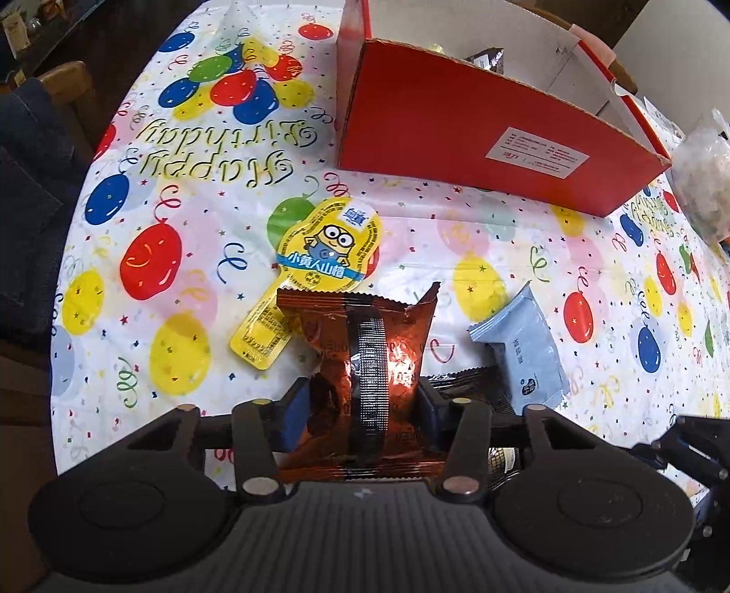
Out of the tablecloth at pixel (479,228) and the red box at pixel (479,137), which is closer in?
The red box
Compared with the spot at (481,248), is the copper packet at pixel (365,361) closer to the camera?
Yep
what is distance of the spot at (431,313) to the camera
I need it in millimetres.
155mm
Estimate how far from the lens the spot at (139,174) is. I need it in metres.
0.203m
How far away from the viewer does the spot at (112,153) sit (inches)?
8.0in
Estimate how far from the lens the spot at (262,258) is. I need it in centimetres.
19.9cm
